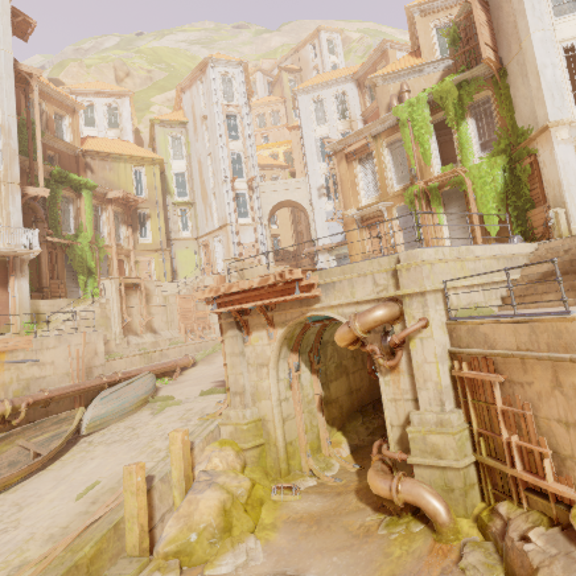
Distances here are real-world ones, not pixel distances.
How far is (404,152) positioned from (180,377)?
17822 mm

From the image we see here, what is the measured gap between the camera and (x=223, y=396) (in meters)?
17.8

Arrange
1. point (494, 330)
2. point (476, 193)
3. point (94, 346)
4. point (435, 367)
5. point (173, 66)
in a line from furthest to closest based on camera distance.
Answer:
1. point (173, 66)
2. point (94, 346)
3. point (476, 193)
4. point (435, 367)
5. point (494, 330)

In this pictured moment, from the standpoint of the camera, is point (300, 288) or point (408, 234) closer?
point (300, 288)

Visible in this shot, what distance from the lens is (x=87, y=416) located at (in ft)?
55.1

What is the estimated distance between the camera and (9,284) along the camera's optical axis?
2346 centimetres

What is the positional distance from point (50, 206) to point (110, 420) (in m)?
18.3

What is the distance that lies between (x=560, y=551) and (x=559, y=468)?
1.30 metres

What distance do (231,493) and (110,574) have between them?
311 centimetres

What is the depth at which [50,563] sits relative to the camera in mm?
9910

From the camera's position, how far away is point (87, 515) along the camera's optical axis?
11.5m

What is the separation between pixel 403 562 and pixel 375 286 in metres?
6.20

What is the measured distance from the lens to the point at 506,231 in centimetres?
1877

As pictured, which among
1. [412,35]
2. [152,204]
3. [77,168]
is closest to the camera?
[412,35]

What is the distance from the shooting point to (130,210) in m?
37.2

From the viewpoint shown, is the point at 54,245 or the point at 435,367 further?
the point at 54,245

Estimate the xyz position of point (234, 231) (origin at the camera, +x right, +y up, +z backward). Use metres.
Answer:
(-4.60, 5.18, -38.59)

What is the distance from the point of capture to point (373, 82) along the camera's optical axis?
2597 centimetres

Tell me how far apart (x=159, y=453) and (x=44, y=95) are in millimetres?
31128

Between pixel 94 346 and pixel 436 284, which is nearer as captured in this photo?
pixel 436 284

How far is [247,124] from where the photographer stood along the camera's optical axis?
40.1 meters

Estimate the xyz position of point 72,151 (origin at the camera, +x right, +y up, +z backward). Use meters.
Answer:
(-16.95, 11.04, -35.24)

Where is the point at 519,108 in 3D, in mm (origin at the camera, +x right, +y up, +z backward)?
(10229, 7904, -17050)
